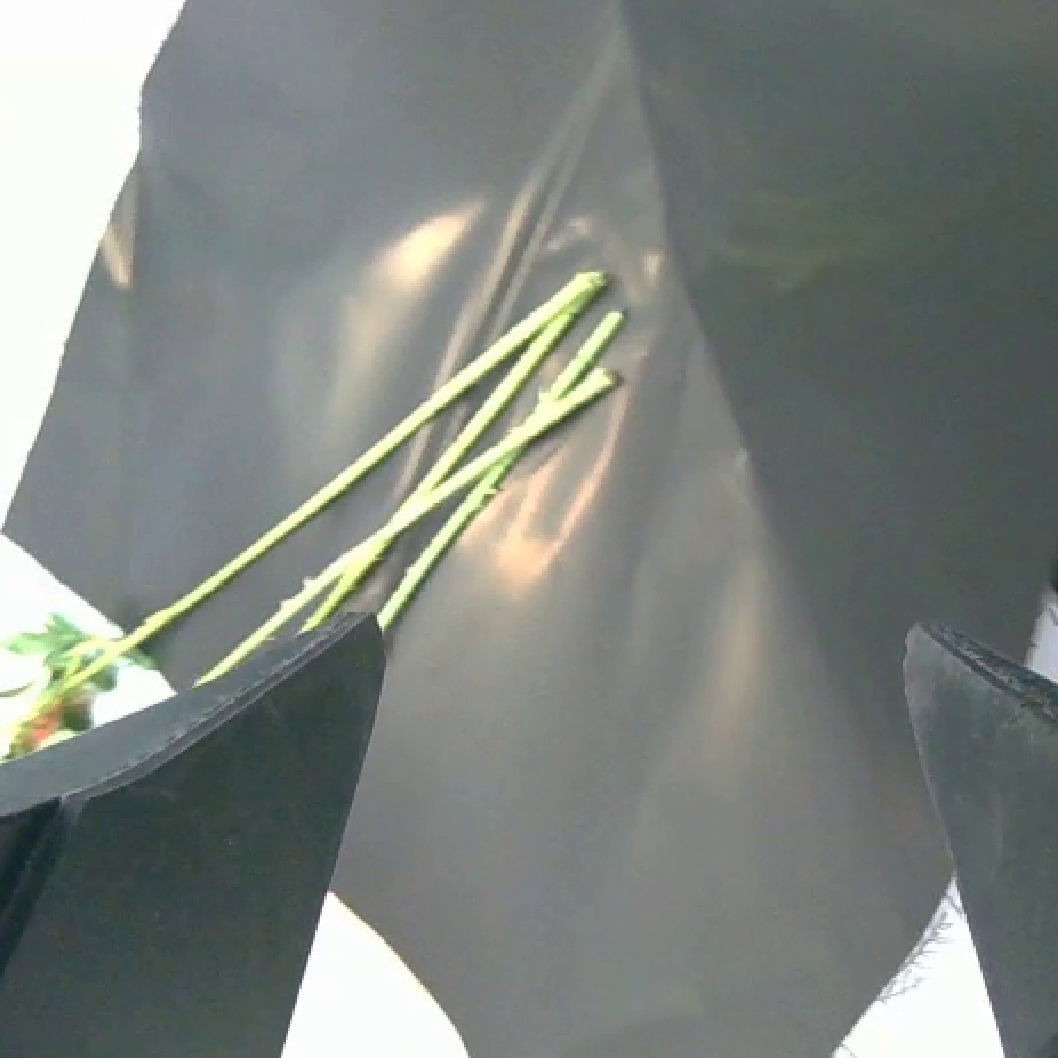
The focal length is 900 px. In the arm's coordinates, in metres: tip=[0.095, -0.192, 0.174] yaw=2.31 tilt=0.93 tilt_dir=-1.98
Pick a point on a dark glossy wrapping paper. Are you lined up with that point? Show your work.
Dark glossy wrapping paper: pixel (645, 842)
Where the gripper would land if it went straight down: (885, 561)
Offset right in the image ≈ -0.087 m
Offset up in the image ≈ -0.110 m
Image right, in the arm's axes = (cos(yaw), sin(yaw)) = (cos(2.31), sin(2.31)) = (-0.674, 0.739)
Image up, in the arm's axes = (-sin(yaw), cos(yaw)) = (-0.739, -0.674)
Move = offset right * image right + offset up * image up = -0.087 * (-0.674, 0.739) + (-0.110) * (-0.739, -0.674) = (0.140, 0.010) m
Goal = tip + move = (0.095, -0.192) + (0.140, 0.010) = (0.235, -0.182) m
Length of the move = sqrt(0.140^2 + 0.010^2) = 0.140 m
Lined up (within 0.02 m)? 0.140 >= 0.02, so no
